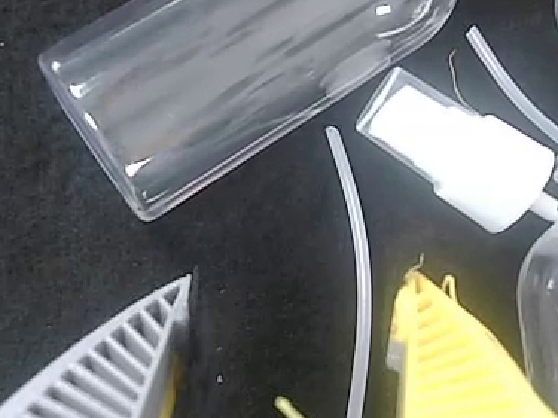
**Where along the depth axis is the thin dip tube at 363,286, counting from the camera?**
About 16.3 centimetres.

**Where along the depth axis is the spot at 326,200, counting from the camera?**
About 17.1 centimetres.

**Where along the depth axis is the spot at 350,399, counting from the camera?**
About 15.5 centimetres.

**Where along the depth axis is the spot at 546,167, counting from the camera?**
About 14.9 centimetres.

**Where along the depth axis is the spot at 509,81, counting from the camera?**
About 17.9 centimetres.

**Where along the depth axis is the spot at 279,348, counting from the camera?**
About 15.9 centimetres.

